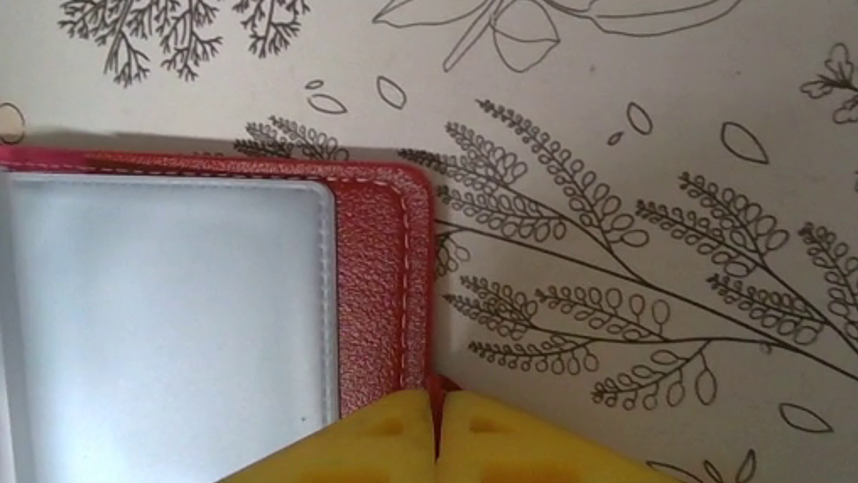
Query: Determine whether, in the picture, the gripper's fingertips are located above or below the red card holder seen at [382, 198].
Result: Below.
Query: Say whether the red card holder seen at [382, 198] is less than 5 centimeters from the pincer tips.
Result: Yes.
